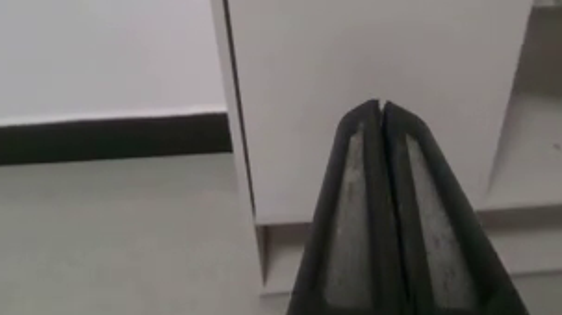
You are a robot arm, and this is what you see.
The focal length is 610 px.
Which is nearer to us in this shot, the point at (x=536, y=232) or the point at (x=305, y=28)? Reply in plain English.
The point at (x=305, y=28) is nearer.

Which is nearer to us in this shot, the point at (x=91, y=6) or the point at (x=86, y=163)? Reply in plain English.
The point at (x=91, y=6) is nearer.

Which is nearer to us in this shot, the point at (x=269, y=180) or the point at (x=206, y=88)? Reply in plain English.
The point at (x=269, y=180) is nearer.

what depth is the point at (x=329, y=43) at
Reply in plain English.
It's roughly 464 millimetres from the lens.

